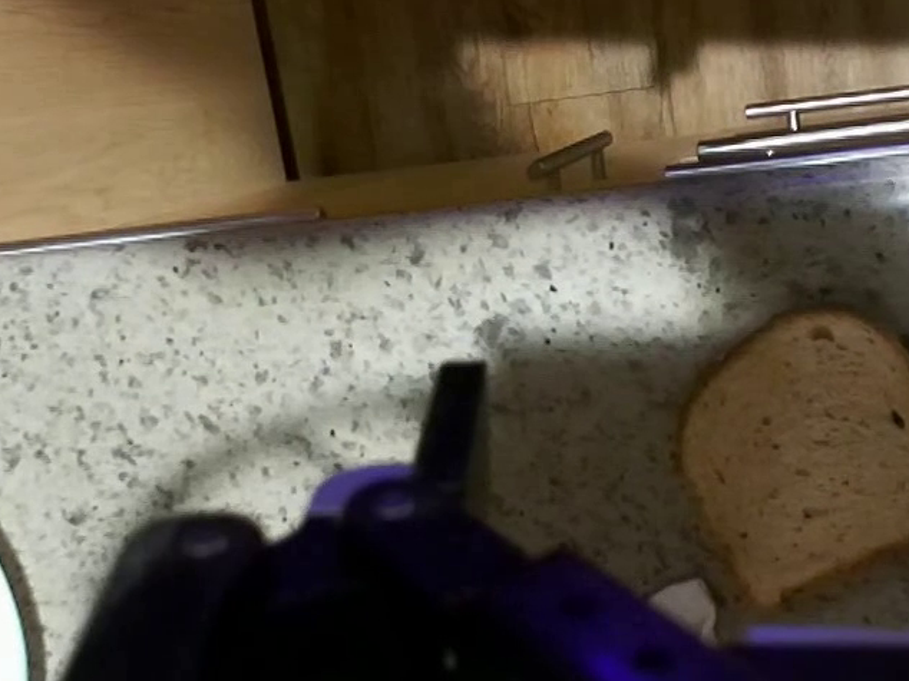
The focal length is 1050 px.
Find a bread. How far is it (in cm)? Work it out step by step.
Location: (833, 468)
Endpoints: (789, 315), (871, 558)
Size in the image = √((871 - 789)² + (558 - 315)²) = 256 px
Physical size ≈ 8.7 cm
Depth = focal length × physical size / size in the image = 1050 × 8.7 / 256 = 35.7 cm
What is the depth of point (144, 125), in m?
1.021
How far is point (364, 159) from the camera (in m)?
1.348
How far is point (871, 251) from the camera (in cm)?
34.4
